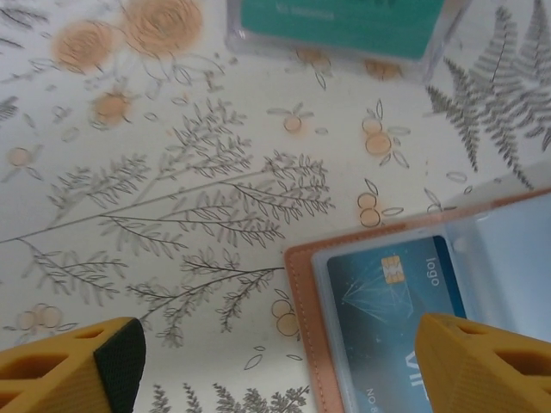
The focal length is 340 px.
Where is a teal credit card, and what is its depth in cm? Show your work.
Pixel: (387, 27)
Edges: (248, 30), (433, 30)
Span in pixels = 433 − 248 = 185 px
Physical span ≈ 8.7 cm
Distance from the camera = focal length × physical span / span in pixels = 340 × 8.7 / 185 = 16.0 cm
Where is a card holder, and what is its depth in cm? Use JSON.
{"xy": [480, 260], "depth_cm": 15.6}
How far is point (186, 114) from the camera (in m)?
0.167
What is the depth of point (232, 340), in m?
0.149
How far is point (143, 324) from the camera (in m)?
0.149
